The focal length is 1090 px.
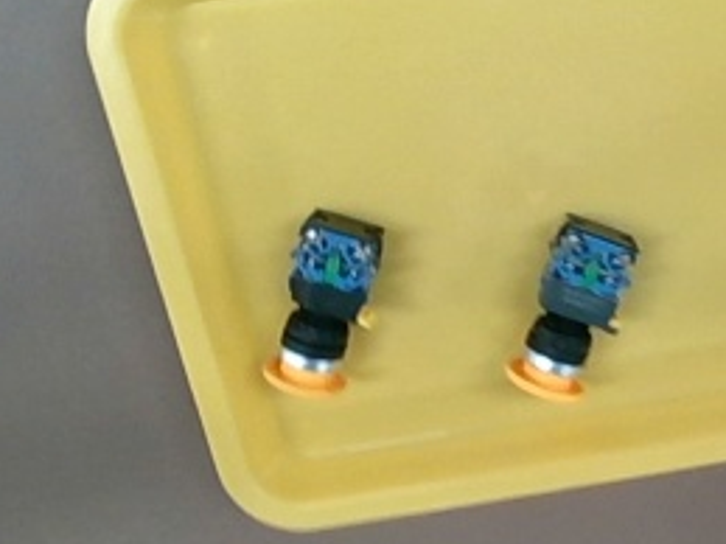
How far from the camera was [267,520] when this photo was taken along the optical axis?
0.52 meters

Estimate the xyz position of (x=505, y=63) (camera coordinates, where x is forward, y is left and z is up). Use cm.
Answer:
(46.8, -6.2, 9.0)

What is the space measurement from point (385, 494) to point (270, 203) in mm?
144

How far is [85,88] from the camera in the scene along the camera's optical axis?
0.50 meters

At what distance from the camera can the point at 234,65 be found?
1.596ft

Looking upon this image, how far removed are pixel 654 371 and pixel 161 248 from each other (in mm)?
229

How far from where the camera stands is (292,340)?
495mm

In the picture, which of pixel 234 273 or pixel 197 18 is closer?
pixel 197 18

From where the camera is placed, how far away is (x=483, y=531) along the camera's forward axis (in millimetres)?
536

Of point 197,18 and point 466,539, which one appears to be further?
point 466,539

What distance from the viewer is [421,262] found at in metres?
0.50

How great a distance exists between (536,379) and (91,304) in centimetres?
20.9

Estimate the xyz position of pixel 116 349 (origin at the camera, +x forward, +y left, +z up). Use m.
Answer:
(0.536, 0.113, -0.036)

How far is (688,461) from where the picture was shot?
1.585 feet

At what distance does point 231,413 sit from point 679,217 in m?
0.22

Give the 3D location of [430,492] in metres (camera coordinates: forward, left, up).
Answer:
(0.508, -0.032, -0.103)

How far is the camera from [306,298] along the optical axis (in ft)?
1.60

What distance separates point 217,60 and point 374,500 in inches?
8.28

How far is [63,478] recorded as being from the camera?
1.840 ft

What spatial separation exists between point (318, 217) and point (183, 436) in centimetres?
13.4
